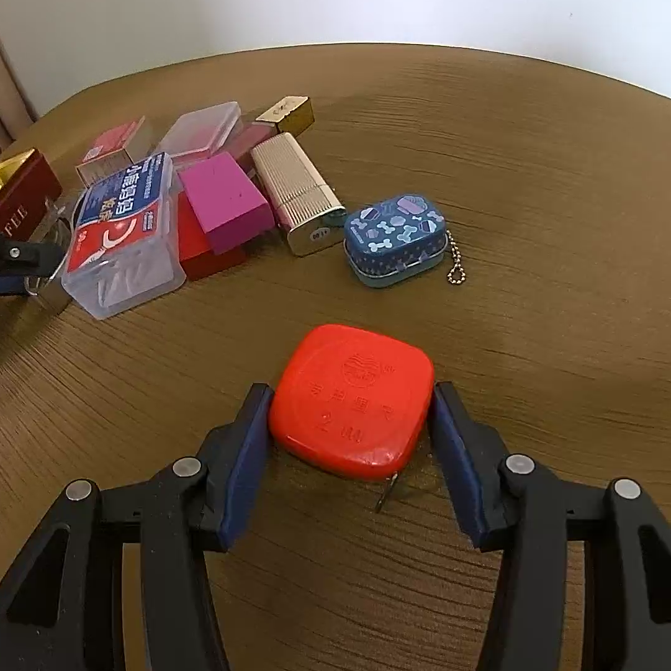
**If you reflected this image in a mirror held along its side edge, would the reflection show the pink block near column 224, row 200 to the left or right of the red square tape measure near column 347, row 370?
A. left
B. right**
B

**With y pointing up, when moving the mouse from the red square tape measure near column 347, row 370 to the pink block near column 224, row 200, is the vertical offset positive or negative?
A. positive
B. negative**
A

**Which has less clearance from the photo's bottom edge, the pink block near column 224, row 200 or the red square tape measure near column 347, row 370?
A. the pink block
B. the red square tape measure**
B

